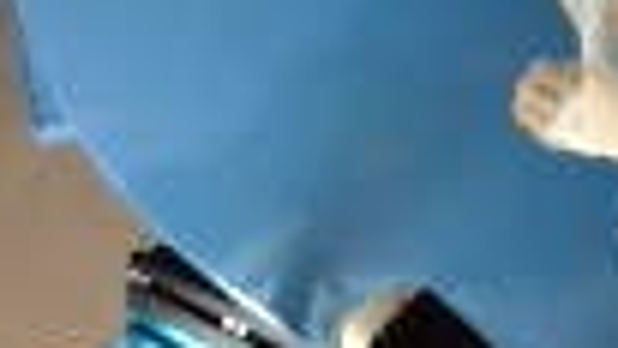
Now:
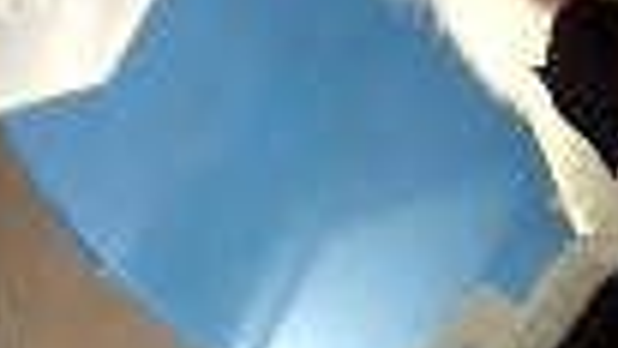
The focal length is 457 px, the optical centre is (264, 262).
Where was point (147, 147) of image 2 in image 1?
out of view
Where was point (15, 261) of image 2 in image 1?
out of view
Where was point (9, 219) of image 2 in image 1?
out of view
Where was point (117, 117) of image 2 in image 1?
out of view
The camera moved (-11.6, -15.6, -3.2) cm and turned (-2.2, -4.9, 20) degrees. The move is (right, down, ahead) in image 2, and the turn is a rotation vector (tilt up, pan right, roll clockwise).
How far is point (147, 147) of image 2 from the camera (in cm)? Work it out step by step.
Match in image 1: out of view, so can't triangulate
Depth ~ 31.0 cm
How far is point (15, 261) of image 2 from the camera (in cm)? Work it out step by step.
Match in image 1: out of view, so can't triangulate
Depth ~ 210.4 cm
